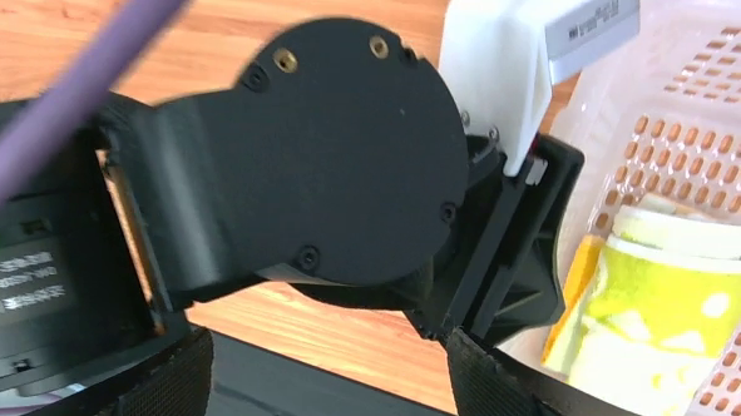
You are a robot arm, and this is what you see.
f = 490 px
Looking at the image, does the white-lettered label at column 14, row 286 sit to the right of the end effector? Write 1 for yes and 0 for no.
0

